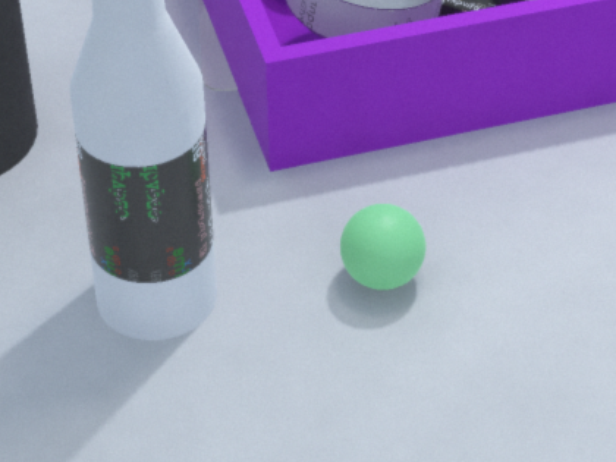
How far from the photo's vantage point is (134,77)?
0.858m

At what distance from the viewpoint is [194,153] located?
35.30 inches

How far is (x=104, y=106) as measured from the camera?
2.841ft

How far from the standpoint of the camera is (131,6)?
2.753 ft

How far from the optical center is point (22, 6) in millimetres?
1154

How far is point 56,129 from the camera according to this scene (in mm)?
1076
